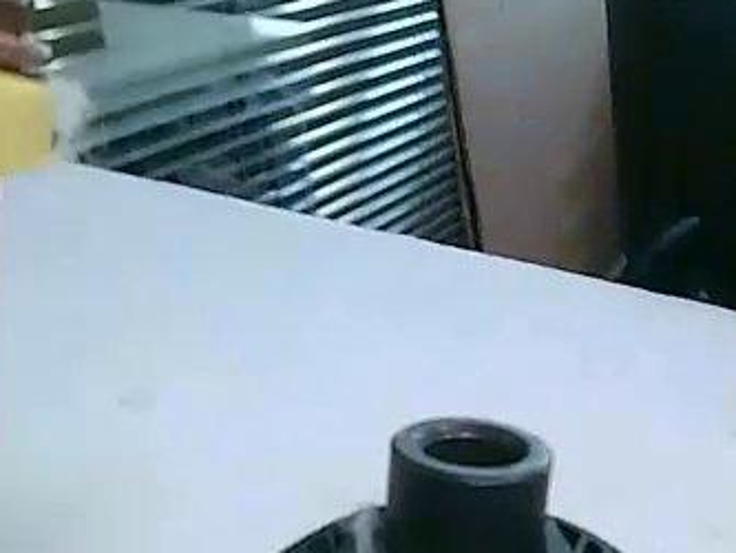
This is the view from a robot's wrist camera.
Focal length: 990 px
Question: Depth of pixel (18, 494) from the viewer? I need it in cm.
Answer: 34.8cm

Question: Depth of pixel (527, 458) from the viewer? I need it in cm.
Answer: 11.9cm

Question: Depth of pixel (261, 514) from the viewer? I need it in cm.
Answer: 33.2cm

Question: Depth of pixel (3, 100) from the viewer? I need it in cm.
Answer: 14.7cm

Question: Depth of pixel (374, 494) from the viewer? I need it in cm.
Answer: 33.9cm

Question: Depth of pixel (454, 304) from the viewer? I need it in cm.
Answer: 46.0cm

